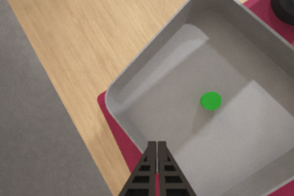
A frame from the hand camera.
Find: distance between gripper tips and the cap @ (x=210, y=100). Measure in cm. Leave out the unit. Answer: 13.1
